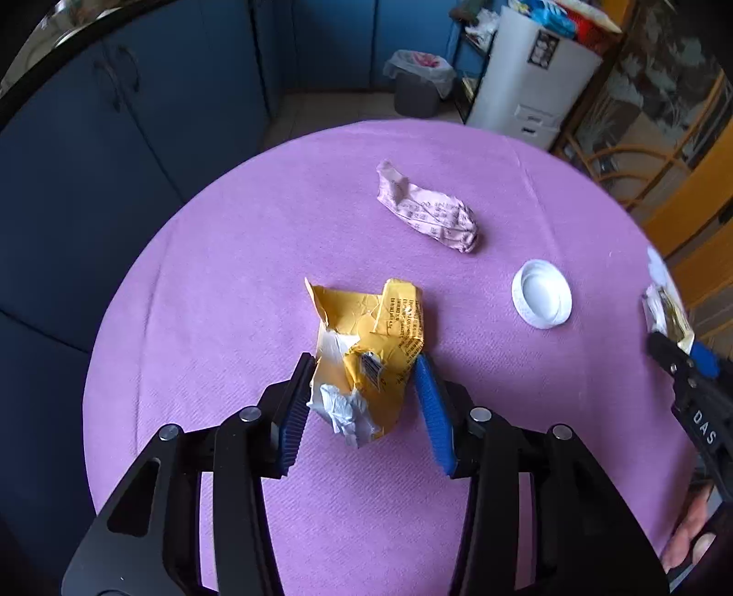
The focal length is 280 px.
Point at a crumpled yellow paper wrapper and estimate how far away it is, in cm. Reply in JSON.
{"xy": [369, 349], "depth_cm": 11.2}
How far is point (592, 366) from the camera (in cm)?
12.9
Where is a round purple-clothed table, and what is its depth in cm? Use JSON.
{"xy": [229, 257], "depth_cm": 14.7}
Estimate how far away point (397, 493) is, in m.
0.10
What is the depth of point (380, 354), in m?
0.11
